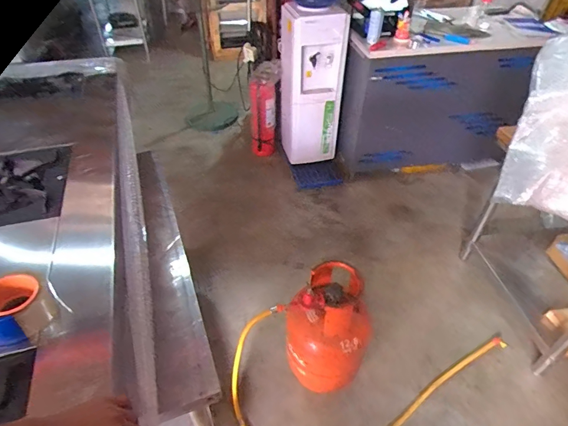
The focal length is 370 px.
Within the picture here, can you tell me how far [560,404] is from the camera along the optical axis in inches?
63.92

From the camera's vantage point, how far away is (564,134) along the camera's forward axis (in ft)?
3.966

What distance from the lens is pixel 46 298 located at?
61.5 centimetres

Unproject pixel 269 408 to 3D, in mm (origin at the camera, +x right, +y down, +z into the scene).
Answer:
(-65, 844, 1614)

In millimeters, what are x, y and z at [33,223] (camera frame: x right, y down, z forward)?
(-495, 20, 724)

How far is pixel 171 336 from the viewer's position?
90.6 centimetres

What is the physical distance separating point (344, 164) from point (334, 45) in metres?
0.953

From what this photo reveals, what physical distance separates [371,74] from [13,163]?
1.886 metres

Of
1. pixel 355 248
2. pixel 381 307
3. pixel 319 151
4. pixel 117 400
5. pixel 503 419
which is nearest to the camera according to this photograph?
pixel 117 400

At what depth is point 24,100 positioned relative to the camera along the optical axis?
1386mm

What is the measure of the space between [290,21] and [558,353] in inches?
81.04

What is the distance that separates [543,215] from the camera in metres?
2.290

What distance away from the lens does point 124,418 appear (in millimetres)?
476

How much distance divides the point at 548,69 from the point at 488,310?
1365 mm

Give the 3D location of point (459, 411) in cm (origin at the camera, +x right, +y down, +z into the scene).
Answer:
(70.8, 80.4, 153.9)

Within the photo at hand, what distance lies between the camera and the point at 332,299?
1301 millimetres

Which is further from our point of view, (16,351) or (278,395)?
(278,395)

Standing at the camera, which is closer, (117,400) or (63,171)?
(117,400)

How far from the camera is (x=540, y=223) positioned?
231.4cm

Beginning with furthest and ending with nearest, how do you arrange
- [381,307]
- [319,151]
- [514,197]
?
[319,151], [381,307], [514,197]

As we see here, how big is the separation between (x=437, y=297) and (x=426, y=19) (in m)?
1.708

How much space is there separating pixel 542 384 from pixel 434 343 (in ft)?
1.461

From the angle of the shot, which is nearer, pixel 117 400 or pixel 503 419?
pixel 117 400
